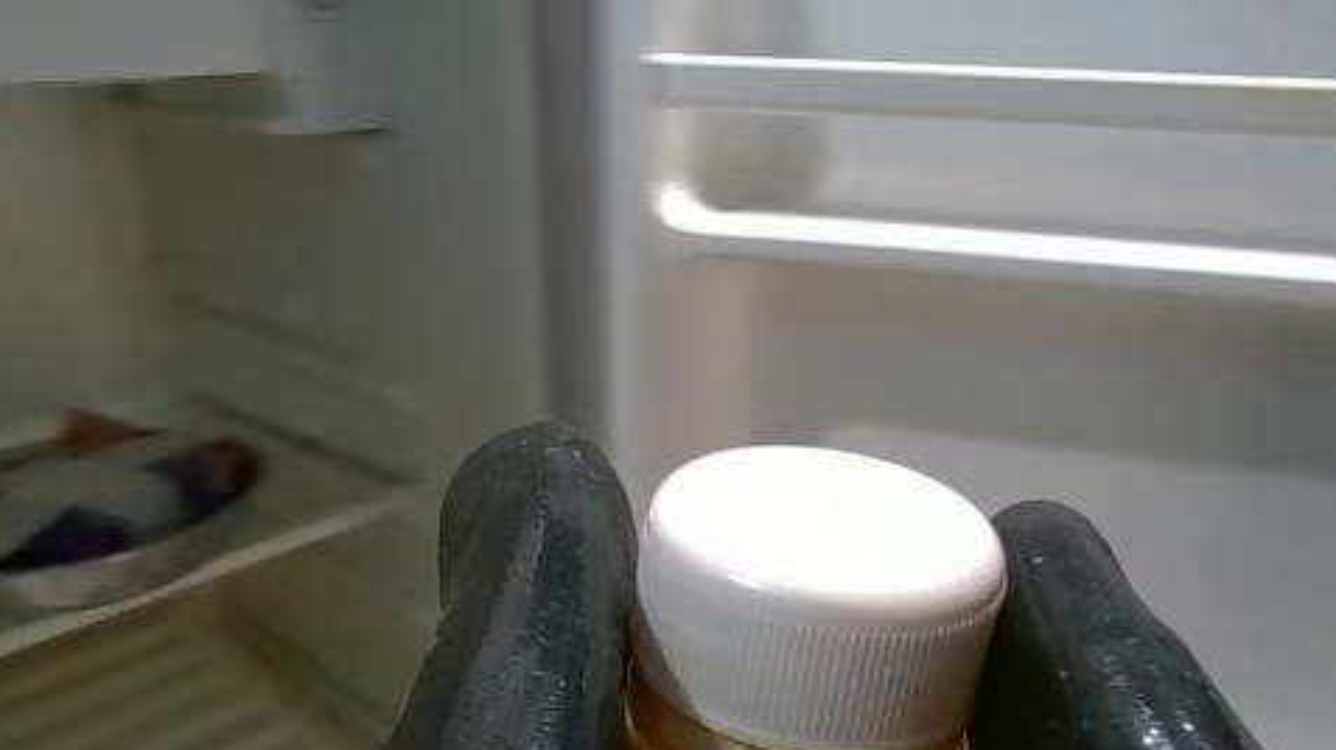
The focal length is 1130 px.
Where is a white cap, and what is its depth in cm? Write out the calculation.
Pixel: (822, 586)
Edge pixels: (639, 574), (990, 632)
Size in the image = √((990 − 639)² + (632 − 574)²) = 356 px
Real size ≈ 2.5 cm
Distance from the camera = focal length × real size ÷ size in the image = 1130 × 2.5 ÷ 356 = 7.9 cm
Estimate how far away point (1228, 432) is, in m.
0.37
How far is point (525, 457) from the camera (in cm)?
9.0
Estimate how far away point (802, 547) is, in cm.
7.8
